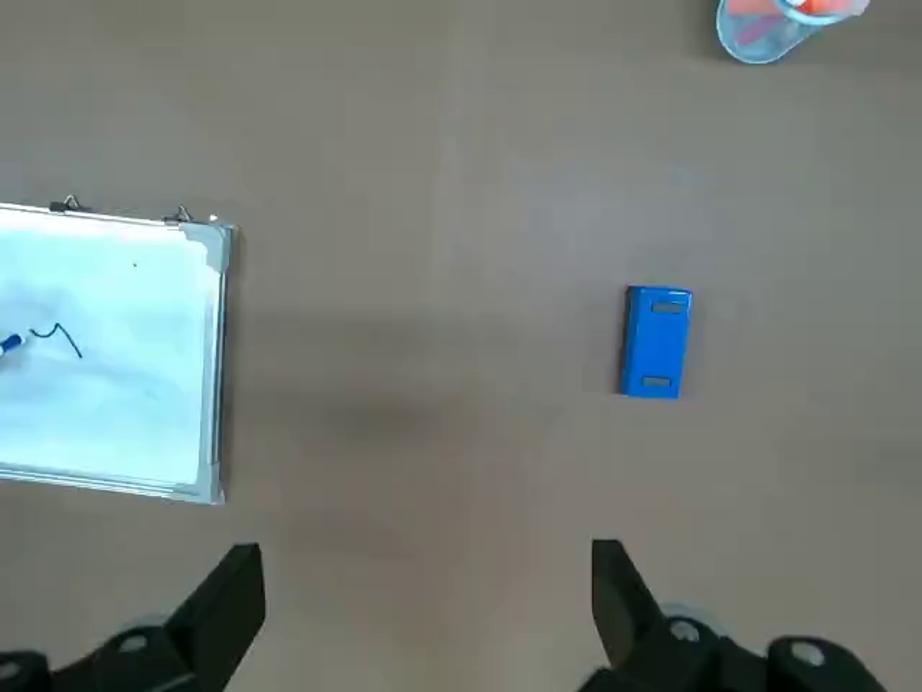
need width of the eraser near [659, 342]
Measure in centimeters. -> It measures about 5.9cm.
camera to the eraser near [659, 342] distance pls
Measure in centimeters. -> 53.8cm from the camera.
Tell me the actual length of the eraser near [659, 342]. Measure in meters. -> Best guess, 0.111m.
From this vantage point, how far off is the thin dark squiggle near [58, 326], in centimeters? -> Somewhere near 58.1cm.
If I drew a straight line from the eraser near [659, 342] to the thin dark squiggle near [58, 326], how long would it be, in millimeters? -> Somewhere around 616mm.
